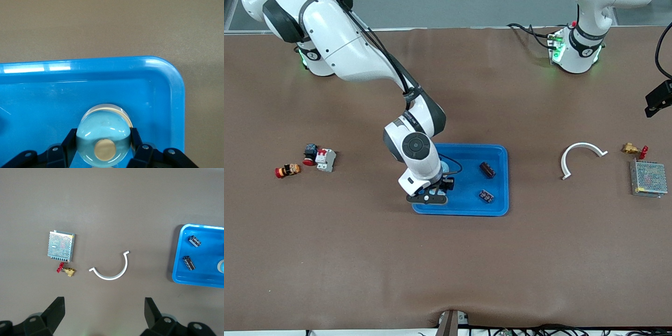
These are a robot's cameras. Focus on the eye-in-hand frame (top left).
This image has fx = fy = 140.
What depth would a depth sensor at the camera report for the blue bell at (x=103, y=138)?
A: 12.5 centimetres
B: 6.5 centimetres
A
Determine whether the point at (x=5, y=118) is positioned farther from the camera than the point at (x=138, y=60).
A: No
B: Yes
B
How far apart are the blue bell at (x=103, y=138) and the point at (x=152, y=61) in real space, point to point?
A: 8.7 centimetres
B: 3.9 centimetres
A
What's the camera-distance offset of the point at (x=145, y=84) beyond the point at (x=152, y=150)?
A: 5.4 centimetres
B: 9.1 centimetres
A
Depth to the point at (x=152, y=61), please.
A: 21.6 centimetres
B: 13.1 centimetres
B
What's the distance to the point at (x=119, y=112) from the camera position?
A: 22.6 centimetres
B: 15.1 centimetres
B
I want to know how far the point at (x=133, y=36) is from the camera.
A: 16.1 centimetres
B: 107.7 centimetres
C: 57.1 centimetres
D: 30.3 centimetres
A
